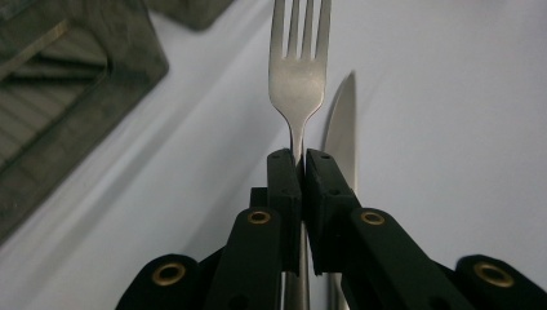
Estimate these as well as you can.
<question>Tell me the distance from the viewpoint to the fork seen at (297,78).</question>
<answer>4.7 inches</answer>
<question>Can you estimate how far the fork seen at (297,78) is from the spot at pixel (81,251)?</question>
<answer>5.3 inches</answer>
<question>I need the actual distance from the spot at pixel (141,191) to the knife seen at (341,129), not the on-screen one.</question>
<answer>4.6 inches</answer>
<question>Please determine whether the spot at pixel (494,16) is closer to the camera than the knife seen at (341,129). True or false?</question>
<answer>False</answer>
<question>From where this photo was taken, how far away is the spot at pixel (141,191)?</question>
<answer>6.0 inches</answer>
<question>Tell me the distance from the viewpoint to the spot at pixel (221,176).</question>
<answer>6.1 inches</answer>
